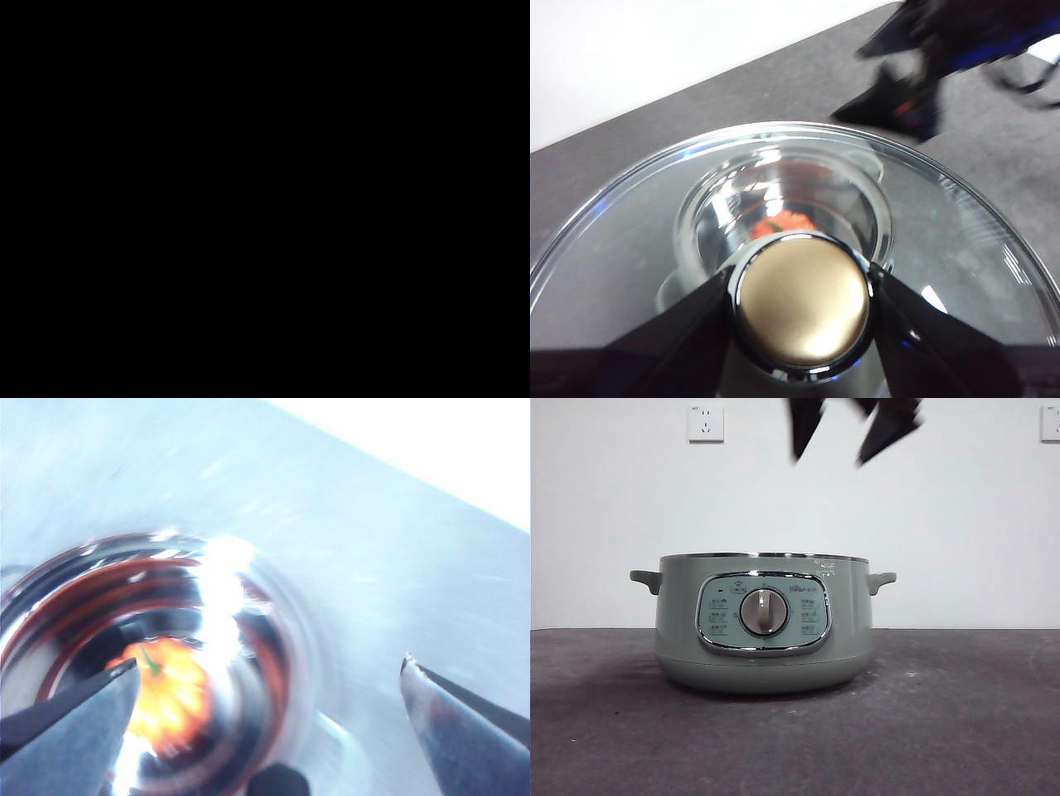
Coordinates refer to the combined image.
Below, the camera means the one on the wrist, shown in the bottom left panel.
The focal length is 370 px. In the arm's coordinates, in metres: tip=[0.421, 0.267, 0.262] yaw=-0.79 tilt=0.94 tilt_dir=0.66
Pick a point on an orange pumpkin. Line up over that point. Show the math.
Orange pumpkin: pixel (169, 689)
Spot straight below the gripper: (228, 759)
Error right in the image: about -0.050 m
Error up in the image: about 0.037 m
Image right, in the arm's axes = (cos(yaw), sin(yaw)) = (cos(-0.79), sin(-0.79)) = (0.704, -0.710)
Image up, in the arm's axes = (-sin(yaw), cos(yaw)) = (0.710, 0.704)
Move = error right * image right + error up * image up = -0.050 * (0.704, -0.710) + 0.037 * (0.710, 0.704) = (-0.009, 0.062) m
Target = tip + move = (0.421, 0.267) + (-0.009, 0.062) = (0.412, 0.329) m
Distance to move = sqrt((-0.009)^2 + 0.062^2) = 0.063 m
Lined up before the move (within 0.02 m)? 0.063 >= 0.02, so no
